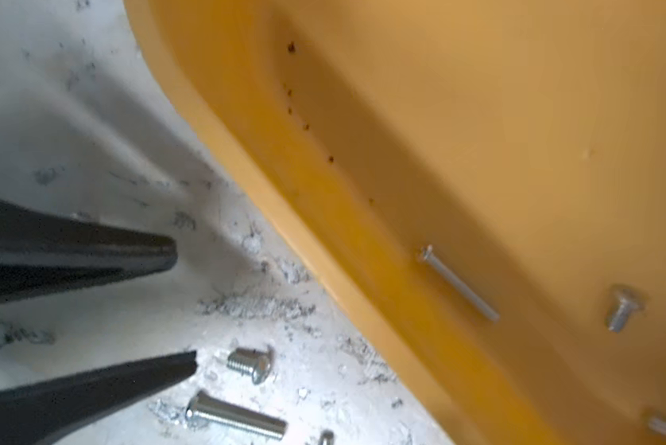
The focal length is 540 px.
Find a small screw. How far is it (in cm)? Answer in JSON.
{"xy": [246, 361], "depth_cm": 17.6}
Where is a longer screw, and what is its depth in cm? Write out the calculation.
Location: (203, 407)
Edge pixels: (188, 404), (286, 425)
Size in the image = √((286 - 188)² + (425 - 404)²) = 100 px
Actual size ≈ 3.3 cm
Distance = focal length × actual size / size in the image = 540 × 3.3 / 100 = 17.8 cm
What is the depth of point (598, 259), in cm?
17.6
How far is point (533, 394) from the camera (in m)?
0.178
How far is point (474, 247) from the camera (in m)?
0.176
